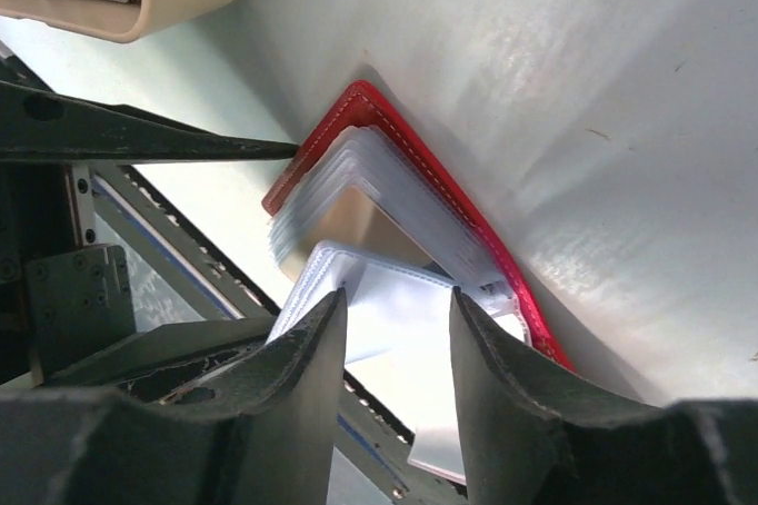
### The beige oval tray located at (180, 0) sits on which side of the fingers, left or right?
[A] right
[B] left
[B] left

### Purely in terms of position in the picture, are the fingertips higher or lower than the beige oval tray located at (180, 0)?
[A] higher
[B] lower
[B] lower

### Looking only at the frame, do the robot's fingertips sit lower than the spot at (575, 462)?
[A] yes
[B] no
[B] no

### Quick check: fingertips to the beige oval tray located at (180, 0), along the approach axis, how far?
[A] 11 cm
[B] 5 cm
[B] 5 cm

